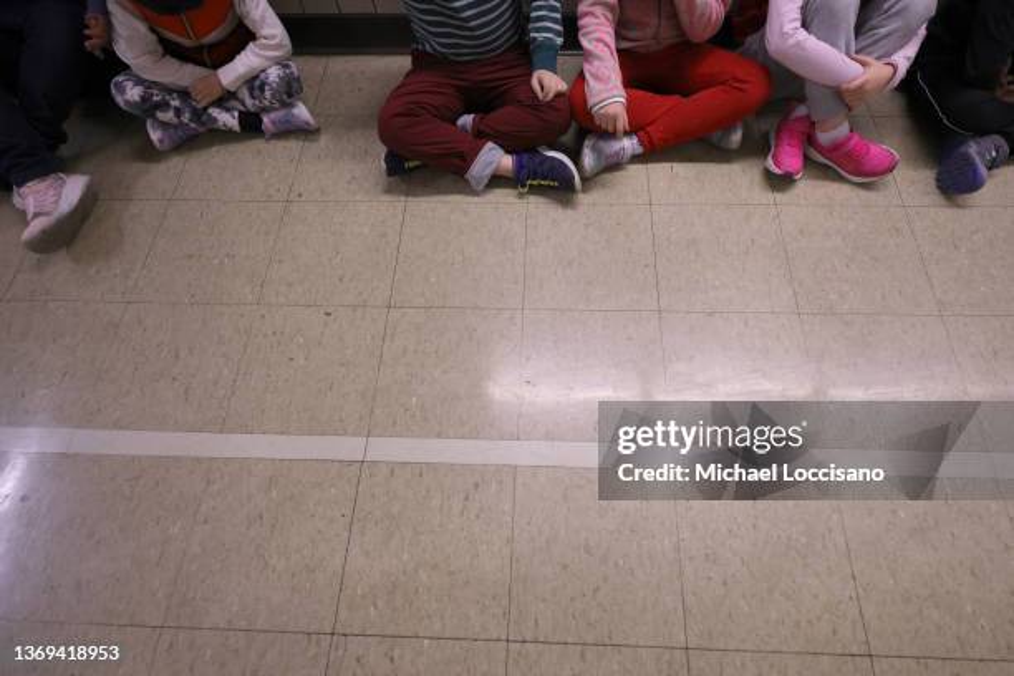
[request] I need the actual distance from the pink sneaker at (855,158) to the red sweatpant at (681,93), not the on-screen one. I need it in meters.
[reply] approximately 0.436 meters
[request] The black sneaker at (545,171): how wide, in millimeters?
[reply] approximately 88 millimeters
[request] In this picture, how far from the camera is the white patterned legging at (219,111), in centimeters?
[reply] approximately 171.7 centimeters
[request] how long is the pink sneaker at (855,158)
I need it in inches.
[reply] approximately 8.5 inches
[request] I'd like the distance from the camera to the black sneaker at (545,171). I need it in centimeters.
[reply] approximately 158.0 centimeters
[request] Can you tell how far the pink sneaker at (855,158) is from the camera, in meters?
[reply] approximately 1.570 meters
